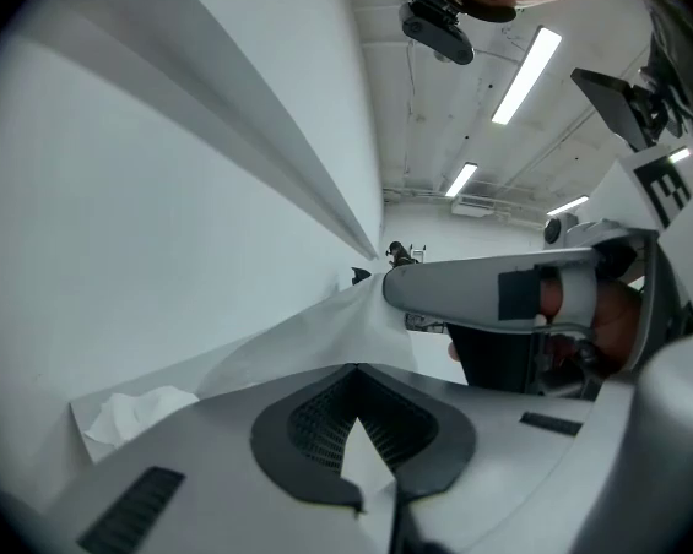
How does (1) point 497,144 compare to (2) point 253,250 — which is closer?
(2) point 253,250

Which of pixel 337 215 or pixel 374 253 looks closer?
pixel 337 215

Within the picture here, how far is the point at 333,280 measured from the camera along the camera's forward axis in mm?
1591

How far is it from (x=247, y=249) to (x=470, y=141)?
341.2cm

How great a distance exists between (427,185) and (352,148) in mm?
3162

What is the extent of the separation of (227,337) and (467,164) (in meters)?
3.288

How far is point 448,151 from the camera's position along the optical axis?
2.474 m

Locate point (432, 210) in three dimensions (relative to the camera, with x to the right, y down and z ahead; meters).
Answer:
(2.101, -1.649, 4.128)

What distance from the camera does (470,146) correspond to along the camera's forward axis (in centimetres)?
224.7

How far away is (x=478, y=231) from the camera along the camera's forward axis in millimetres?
3812

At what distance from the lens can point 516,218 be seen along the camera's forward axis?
3260 mm

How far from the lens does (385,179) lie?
3.499m

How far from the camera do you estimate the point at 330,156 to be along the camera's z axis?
2.652ft

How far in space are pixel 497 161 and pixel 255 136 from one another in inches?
149.16

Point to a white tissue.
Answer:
(140,416)

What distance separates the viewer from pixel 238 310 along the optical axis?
23.12 inches

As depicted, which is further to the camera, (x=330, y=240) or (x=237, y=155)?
(x=330, y=240)

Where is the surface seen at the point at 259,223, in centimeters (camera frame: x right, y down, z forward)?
(-33.0, -20.1, 65.1)
